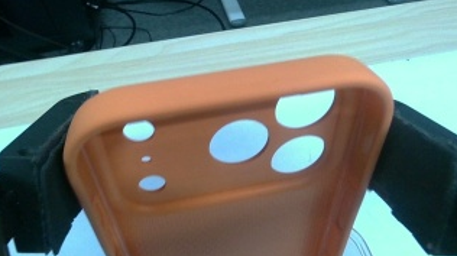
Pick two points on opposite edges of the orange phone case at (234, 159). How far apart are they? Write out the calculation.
Physical span ≈ 7.4 cm
Opposite edges: (64, 159), (376, 159)
Span in the image = 376 − 64 = 312 px
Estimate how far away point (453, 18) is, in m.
0.338
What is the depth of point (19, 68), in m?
0.323
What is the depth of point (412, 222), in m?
0.073
